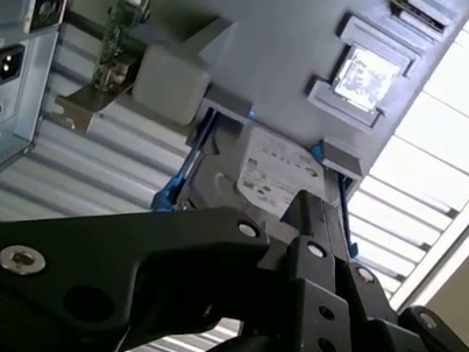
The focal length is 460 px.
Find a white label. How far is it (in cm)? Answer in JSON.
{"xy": [278, 168], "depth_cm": 30.6}
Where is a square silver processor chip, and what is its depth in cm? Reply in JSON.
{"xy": [363, 81], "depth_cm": 32.5}
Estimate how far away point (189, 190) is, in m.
0.237
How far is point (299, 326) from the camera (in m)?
0.082
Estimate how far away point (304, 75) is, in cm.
33.5
